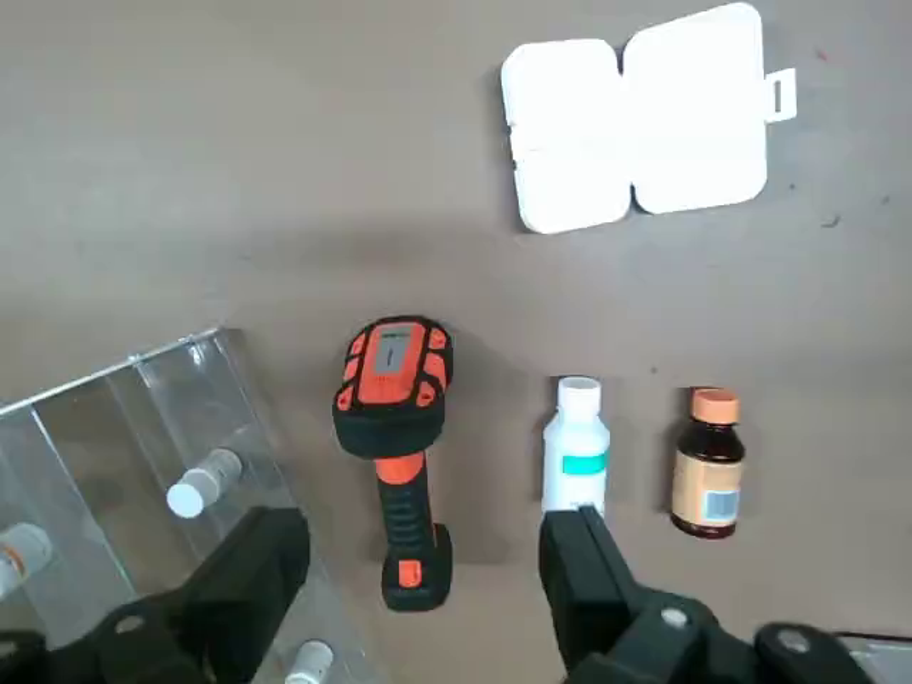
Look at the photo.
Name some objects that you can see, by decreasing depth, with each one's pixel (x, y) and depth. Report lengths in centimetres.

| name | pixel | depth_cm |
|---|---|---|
| clear plastic tray | [91, 460] | 45.1 |
| white plastic bottle | [204, 483] | 39.5 |
| white plastic bottle | [576, 442] | 37.3 |
| brown glass bottle | [710, 452] | 37.0 |
| orange black handheld scanner | [389, 403] | 31.9 |

